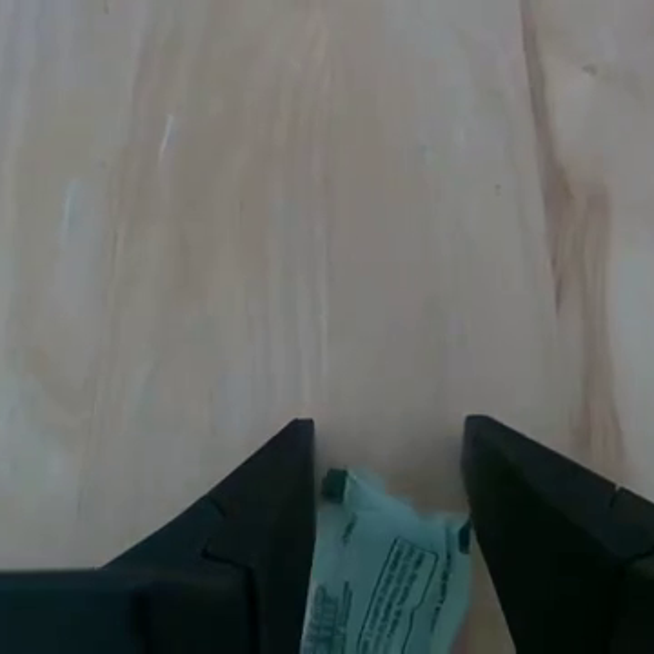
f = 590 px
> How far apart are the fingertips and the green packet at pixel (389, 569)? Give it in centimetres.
2.3 centimetres
